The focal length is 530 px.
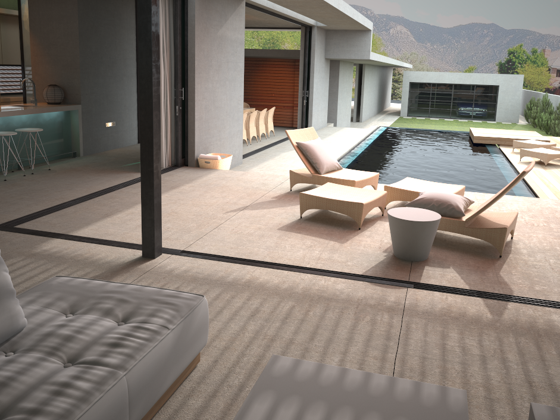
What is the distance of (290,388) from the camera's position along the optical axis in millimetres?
2370

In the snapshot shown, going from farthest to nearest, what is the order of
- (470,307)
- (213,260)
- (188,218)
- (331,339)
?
(188,218) → (213,260) → (470,307) → (331,339)

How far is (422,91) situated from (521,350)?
30188 mm

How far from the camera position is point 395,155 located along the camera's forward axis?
12.5m

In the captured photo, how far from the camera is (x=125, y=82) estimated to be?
10.2m

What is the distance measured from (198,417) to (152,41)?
2815 mm

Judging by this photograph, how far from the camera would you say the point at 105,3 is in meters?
9.27

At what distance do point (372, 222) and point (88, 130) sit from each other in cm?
583

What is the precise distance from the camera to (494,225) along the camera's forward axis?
495 cm

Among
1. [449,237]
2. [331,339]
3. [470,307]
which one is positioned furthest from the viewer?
[449,237]

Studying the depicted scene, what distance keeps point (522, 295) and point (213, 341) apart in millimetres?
2392

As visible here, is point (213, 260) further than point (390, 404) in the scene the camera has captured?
Yes

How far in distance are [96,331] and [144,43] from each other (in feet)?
8.09

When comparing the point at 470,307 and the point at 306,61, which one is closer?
the point at 470,307

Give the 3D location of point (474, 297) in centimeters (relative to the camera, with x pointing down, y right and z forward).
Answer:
(65, 144, 394)

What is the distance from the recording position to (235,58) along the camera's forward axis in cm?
983

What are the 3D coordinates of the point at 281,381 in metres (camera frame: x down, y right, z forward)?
(0.76, 0.01, 2.42)

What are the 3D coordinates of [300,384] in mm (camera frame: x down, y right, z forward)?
(767, 93, 2402)

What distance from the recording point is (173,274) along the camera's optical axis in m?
4.21

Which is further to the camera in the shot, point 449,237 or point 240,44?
point 240,44

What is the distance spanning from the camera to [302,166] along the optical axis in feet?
35.0

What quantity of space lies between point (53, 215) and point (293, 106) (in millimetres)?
16015

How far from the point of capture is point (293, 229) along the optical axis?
5.50 meters
